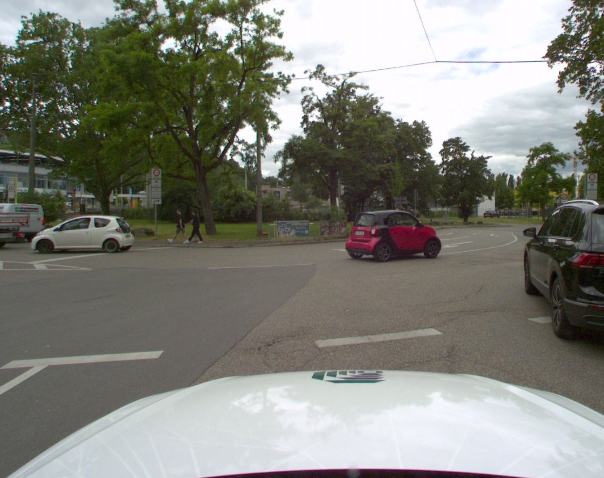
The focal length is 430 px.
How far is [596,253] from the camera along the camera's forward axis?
165 inches

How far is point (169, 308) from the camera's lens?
711cm

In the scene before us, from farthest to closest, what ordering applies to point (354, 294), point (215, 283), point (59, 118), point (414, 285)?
point (59, 118)
point (215, 283)
point (414, 285)
point (354, 294)

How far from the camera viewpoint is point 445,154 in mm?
60156

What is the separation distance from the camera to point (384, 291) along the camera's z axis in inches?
311

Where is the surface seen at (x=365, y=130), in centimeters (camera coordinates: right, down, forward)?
(452, -739, 2917)

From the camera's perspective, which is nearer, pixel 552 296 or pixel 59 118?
pixel 552 296

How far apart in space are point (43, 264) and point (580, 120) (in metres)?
35.0

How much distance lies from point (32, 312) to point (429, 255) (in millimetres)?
10724

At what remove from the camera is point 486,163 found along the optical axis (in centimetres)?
5705

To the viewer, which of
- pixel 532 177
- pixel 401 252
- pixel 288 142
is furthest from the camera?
pixel 532 177

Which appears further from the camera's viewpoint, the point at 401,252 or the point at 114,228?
the point at 114,228

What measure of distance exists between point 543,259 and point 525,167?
72.3 meters

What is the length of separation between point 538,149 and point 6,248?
70372mm

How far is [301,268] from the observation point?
11529 millimetres

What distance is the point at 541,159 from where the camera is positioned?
65.9 metres

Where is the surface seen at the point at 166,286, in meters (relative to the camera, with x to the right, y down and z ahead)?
(-2.70, 0.94, 9.25)

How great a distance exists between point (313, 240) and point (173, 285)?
48.0 feet

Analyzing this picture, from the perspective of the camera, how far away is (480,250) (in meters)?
15.8

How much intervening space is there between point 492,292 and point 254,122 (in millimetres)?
17544

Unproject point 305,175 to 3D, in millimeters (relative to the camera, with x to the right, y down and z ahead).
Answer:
(408, -4180, 28779)

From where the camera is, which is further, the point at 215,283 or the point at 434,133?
the point at 434,133

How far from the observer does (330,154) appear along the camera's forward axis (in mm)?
28564
